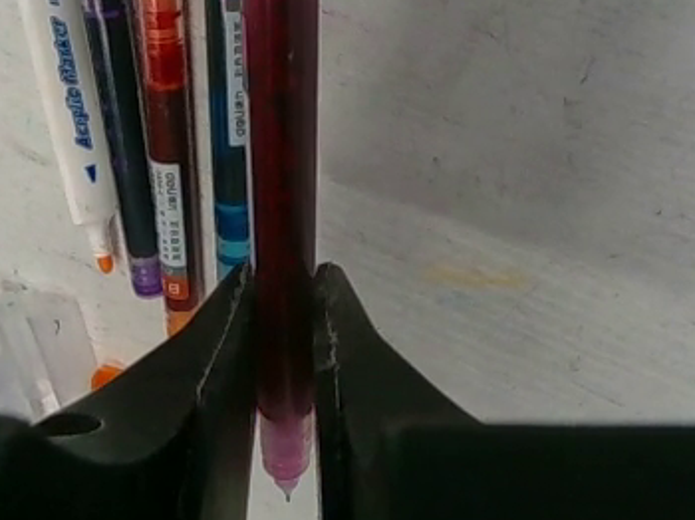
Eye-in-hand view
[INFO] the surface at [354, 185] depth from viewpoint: 6.6 inches
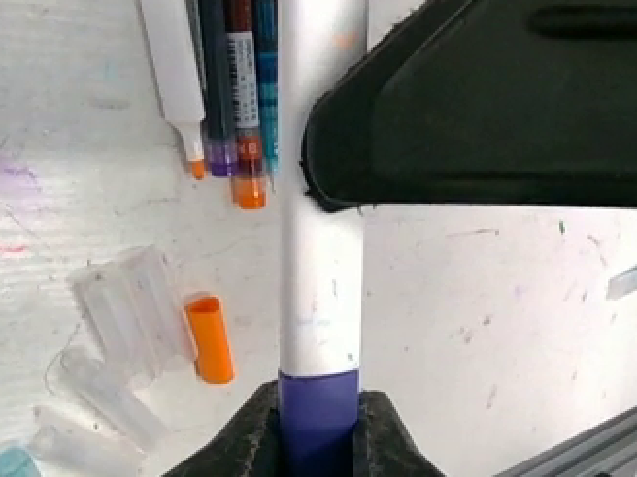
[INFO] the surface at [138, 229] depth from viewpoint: 9.7 inches
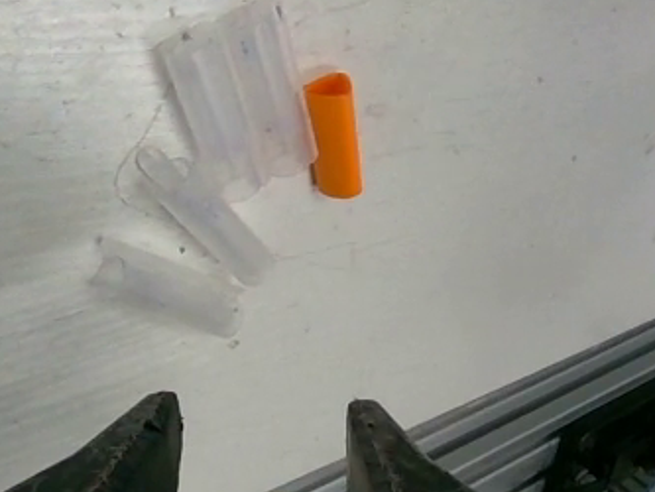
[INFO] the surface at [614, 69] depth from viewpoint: 10.8 inches
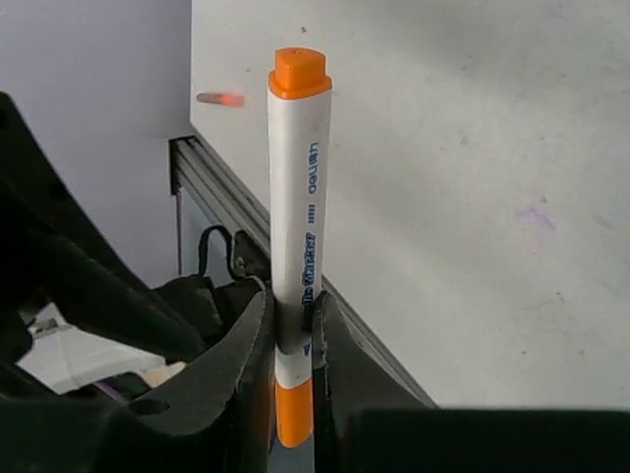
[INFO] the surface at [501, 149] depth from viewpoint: 12.7 inches
